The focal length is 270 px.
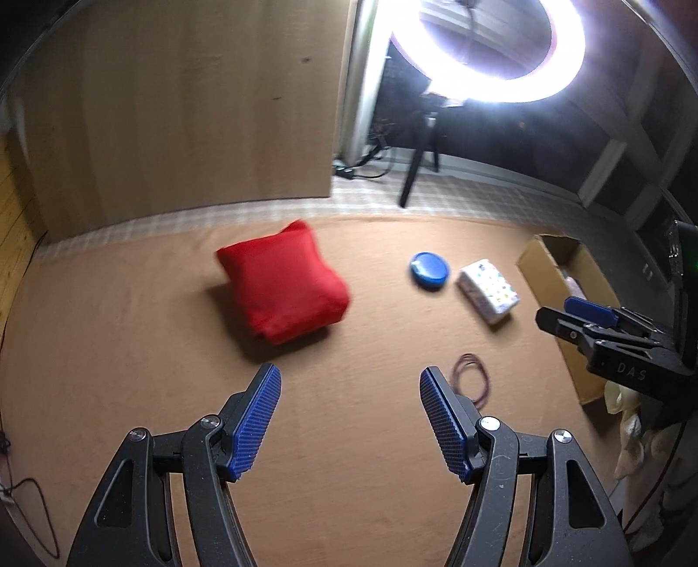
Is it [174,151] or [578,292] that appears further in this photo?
[578,292]

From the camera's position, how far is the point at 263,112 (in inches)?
9.51

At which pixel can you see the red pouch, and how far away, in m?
(282, 287), 0.216 m

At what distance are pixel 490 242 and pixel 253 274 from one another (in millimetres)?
344

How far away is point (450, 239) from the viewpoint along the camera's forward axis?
35.3 cm

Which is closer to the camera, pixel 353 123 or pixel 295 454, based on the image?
pixel 295 454

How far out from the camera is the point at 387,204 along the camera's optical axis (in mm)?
378

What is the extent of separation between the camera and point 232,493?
0.152 metres

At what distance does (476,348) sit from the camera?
0.262m

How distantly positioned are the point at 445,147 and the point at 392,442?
54.5cm

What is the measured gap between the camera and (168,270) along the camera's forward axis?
253mm

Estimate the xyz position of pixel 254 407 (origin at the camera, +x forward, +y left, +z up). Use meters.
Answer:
(0.082, 0.032, -0.038)

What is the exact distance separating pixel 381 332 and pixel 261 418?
0.182m

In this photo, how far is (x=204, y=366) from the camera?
0.207m

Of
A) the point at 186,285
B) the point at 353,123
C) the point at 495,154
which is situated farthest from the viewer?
the point at 495,154

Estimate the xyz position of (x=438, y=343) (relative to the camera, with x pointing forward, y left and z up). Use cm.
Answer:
(25.9, -9.1, -4.7)

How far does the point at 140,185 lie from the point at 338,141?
12.35 inches

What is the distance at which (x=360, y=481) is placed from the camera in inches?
6.93
